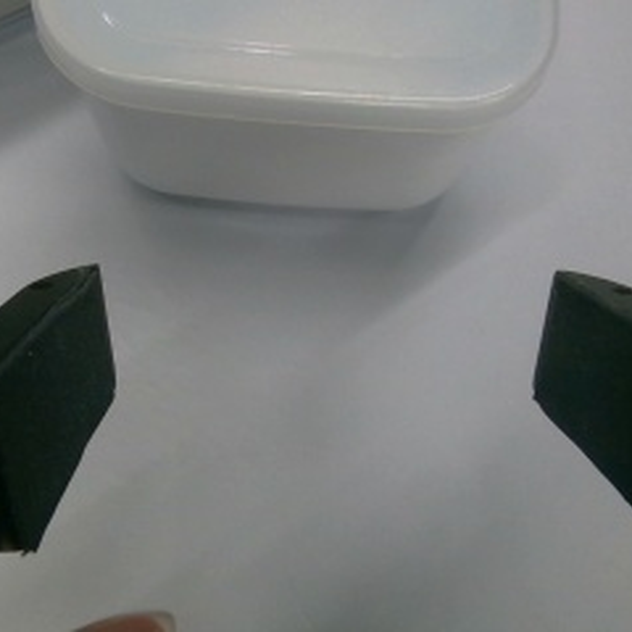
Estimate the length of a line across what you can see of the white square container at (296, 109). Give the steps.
Physical size ≈ 10.1 cm
Opposite edges: (93, 105), (517, 105)
Size in the image = 517 - 93 = 424 px
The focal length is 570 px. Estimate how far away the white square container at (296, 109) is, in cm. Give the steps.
Depth = focal length · physical size / size in the image = 570 · 10.1 / 424 = 13.6 cm
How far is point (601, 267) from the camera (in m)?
0.19
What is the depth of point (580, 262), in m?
0.19
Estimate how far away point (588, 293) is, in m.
0.09
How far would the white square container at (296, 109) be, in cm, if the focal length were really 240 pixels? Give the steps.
Depth = focal length · physical size / size in the image = 240 · 10.1 / 424 = 5.7 cm
